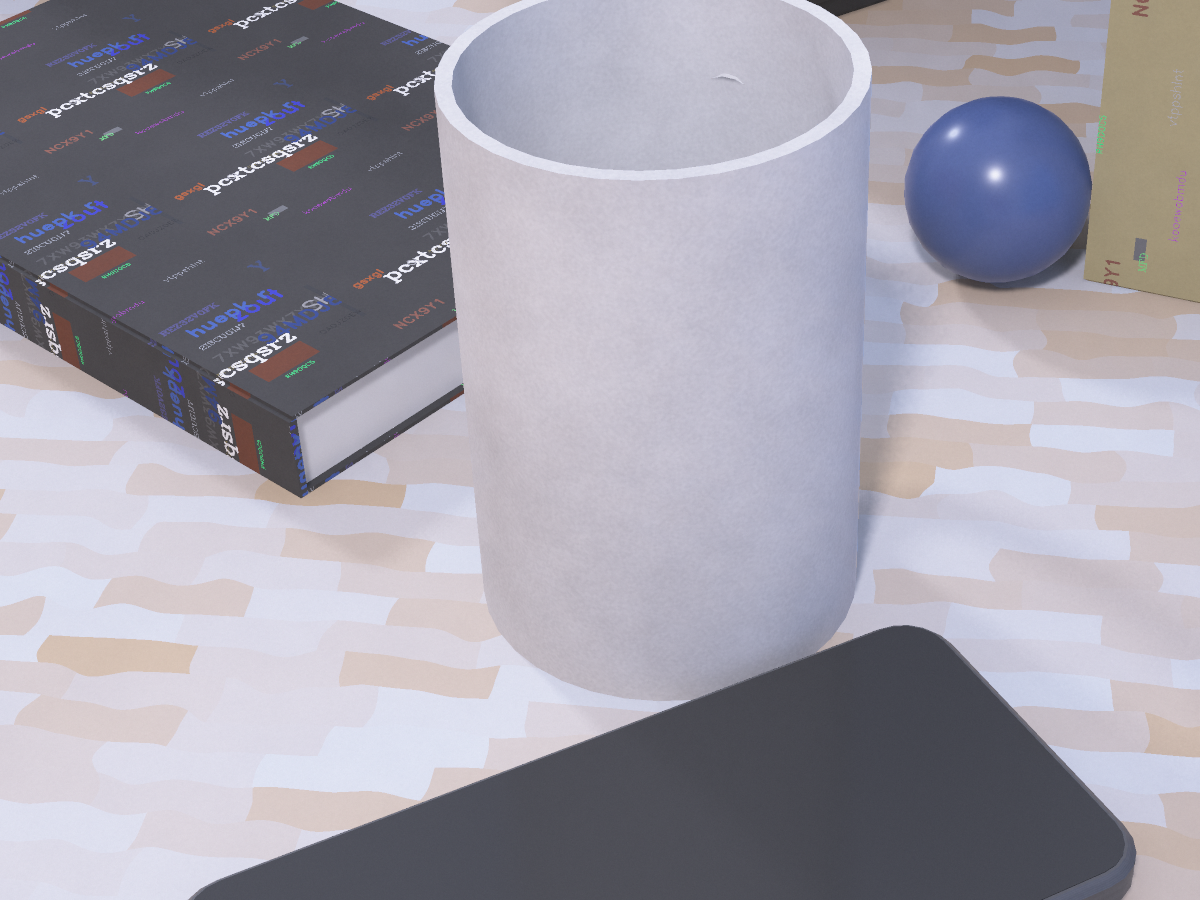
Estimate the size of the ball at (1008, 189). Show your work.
Actual span ≈ 4.2 cm
Endpoints: (904, 189), (1091, 189)
Span in pixels = 1091 − 904 = 187 px
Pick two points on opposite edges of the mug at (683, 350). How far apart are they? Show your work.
Actual span ≈ 7.2 cm
Endpoints: (460, 350), (862, 350)
Span in pixels = 862 − 460 = 402 px
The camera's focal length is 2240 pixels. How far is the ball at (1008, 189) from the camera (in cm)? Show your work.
Depth = focal length × actual span / span in pixels = 2240 × 4.2 / 187 = 50.3 cm
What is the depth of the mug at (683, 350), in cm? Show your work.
Depth = focal length × actual span / span in pixels = 2240 × 7.2 / 402 = 40.1 cm
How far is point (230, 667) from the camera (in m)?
0.43
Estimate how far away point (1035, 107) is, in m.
0.51
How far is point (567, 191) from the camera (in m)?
0.36
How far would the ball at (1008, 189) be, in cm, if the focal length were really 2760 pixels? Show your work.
Depth = focal length × actual span / span in pixels = 2760 × 4.2 / 187 = 62.0 cm
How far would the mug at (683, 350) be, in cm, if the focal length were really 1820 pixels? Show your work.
Depth = focal length × actual span / span in pixels = 1820 × 7.2 / 402 = 32.6 cm
